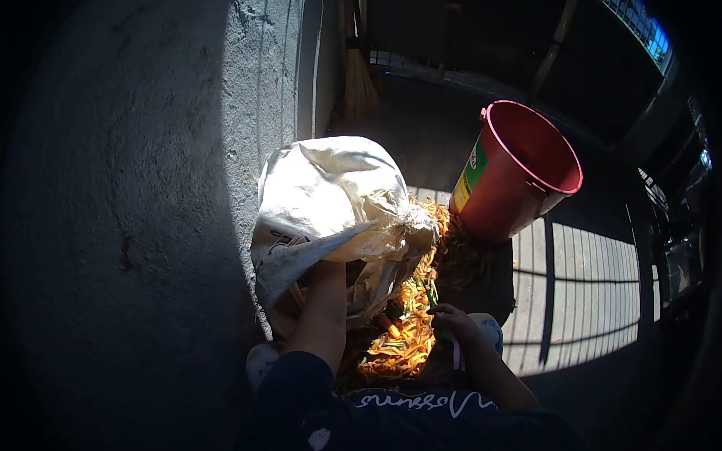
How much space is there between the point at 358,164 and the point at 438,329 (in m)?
0.419

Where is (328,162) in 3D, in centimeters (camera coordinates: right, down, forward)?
(-8.4, -16.4, 59.9)

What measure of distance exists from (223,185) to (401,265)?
19.75 inches

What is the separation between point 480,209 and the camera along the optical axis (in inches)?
33.61

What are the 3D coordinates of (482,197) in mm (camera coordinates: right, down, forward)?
(454, -106, 800)

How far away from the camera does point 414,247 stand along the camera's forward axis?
588mm

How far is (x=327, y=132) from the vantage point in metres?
1.302

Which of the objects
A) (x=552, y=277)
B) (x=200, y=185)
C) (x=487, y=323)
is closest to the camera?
(x=200, y=185)

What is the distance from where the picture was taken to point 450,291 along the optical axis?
2.994ft

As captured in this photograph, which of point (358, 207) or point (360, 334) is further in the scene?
point (360, 334)

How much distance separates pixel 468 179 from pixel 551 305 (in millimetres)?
813

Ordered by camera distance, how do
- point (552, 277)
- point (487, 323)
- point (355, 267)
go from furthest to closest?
1. point (552, 277)
2. point (355, 267)
3. point (487, 323)

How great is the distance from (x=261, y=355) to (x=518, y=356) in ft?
3.469

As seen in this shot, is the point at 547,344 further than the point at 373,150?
Yes

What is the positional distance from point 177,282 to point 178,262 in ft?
0.124

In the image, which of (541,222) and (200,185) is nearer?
(200,185)

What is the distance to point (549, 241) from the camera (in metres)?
1.013

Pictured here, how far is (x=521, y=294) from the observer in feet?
2.945

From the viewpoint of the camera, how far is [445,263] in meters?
0.947

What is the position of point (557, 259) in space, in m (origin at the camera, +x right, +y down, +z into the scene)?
(1.096, 0.181, 0.961)

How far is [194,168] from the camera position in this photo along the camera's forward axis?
0.348m

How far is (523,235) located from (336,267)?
1.049 meters

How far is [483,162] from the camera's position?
0.715 meters
